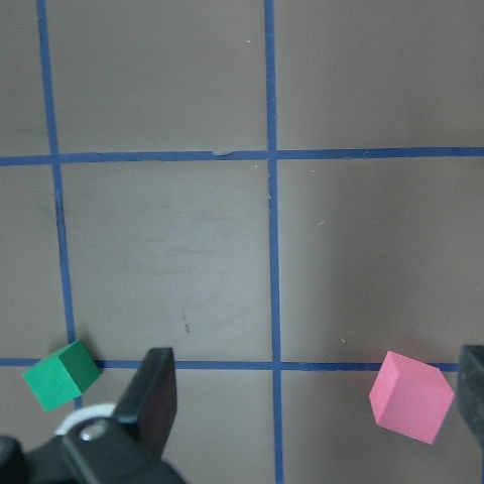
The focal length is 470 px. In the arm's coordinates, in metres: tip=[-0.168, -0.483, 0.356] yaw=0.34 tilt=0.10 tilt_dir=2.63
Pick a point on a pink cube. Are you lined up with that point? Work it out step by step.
Pink cube: pixel (411, 395)
Where the gripper would land: (323, 234)
Gap right in the image ~ 0.088 m
Gap up in the image ~ -0.157 m
Image right, in the arm's axes = (cos(yaw), sin(yaw)) = (cos(0.34), sin(0.34)) = (0.943, 0.333)
Image up, in the arm's axes = (-sin(yaw), cos(yaw)) = (-0.333, 0.943)
Move = gap right * image right + gap up * image up = 0.088 * (0.943, 0.333) + (-0.157) * (-0.333, 0.943) = (0.135, -0.119) m
Target = tip + move = (-0.168, -0.483) + (0.135, -0.119) = (-0.033, -0.602) m
Length of the move = sqrt(0.135**2 + (-0.119)**2) = 0.180 m
Lined up (within 0.02 m)? 0.180 >= 0.02, so no
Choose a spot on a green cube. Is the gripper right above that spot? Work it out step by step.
Green cube: pixel (67, 372)
Where the gripper would land: (323, 234)
Gap right in the image ~ -0.275 m
Gap up in the image ~ -0.142 m
Image right, in the arm's axes = (cos(yaw), sin(yaw)) = (cos(0.34), sin(0.34)) = (0.943, 0.333)
Image up, in the arm's axes = (-sin(yaw), cos(yaw)) = (-0.333, 0.943)
Move = gap right * image right + gap up * image up = -0.275 * (0.943, 0.333) + (-0.142) * (-0.333, 0.943) = (-0.212, -0.225) m
Target = tip + move = (-0.168, -0.483) + (-0.212, -0.225) = (-0.380, -0.708) m
Length of the move = sqrt((-0.212)**2 + (-0.225)**2) = 0.309 m
Lined up (within 0.02 m)? 0.309 >= 0.02, so no
